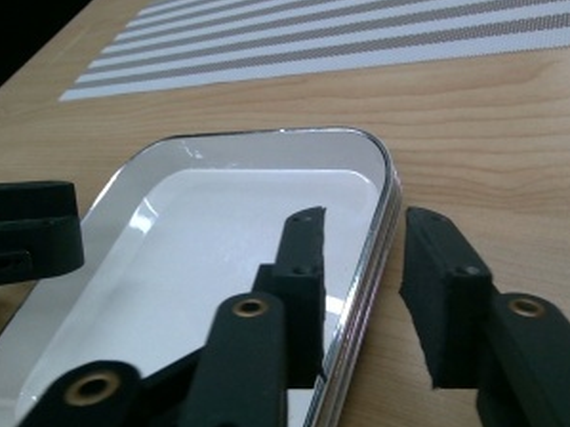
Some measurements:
The estimated depth of point (x=426, y=44) from the camera is twenty-two centimetres.
Looking through the camera, point (x=370, y=302) is about fourteen centimetres away.
Relative to the camera, point (x=435, y=44) sits at a depth of twenty-two centimetres.
In the depth comparison of point (x=187, y=334) and point (x=166, y=414), the closer one is point (x=166, y=414).
Looking through the camera, point (x=317, y=138) is about eighteen centimetres away.
